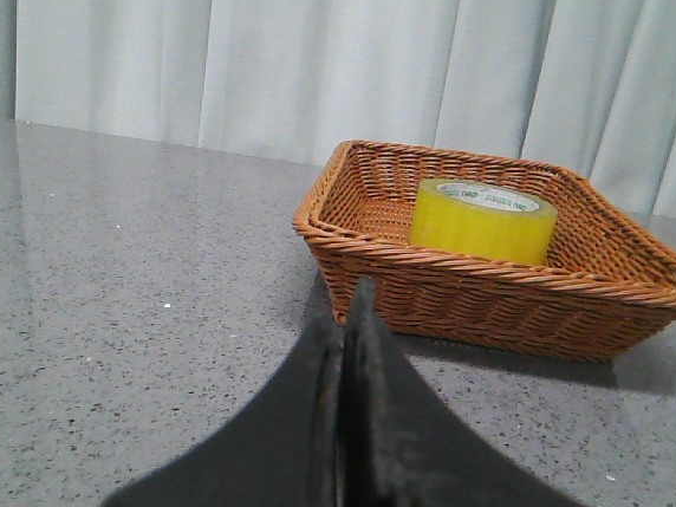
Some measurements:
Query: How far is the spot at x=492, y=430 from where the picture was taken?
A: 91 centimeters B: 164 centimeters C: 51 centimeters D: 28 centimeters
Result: D
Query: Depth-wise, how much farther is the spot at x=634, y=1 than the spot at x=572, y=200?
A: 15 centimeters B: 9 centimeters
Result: A
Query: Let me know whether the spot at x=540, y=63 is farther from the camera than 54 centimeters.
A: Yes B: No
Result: A
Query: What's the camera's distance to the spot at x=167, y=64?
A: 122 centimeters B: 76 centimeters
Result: B
